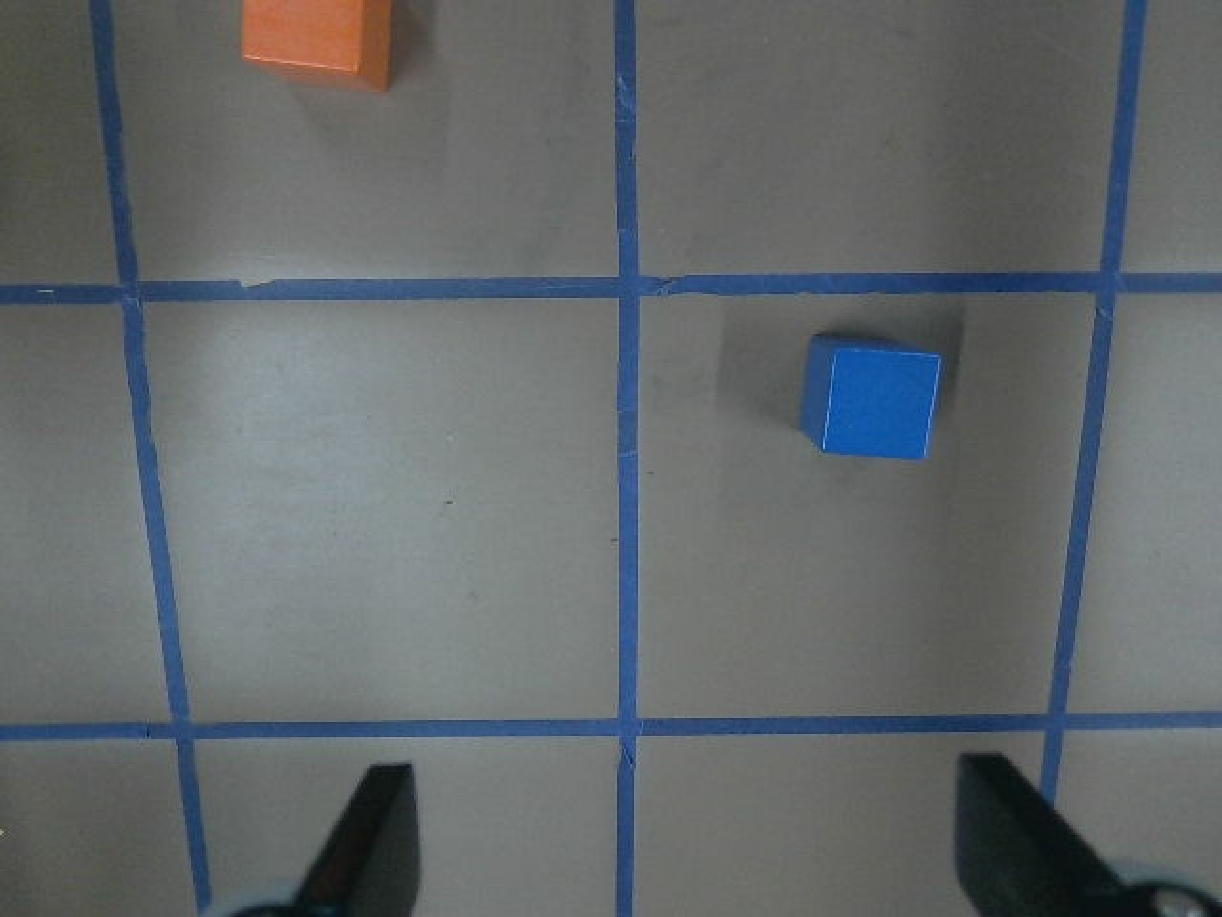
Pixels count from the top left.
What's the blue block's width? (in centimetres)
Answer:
6.2cm
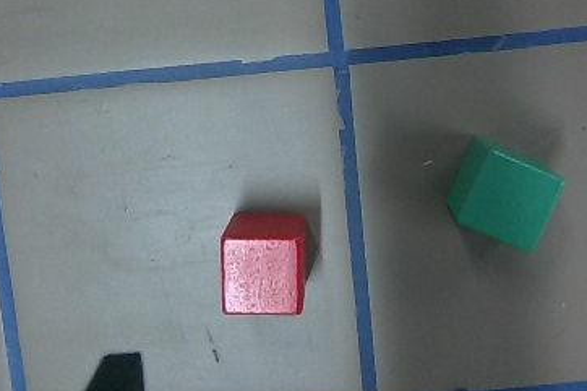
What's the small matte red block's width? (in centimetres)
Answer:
5.0cm
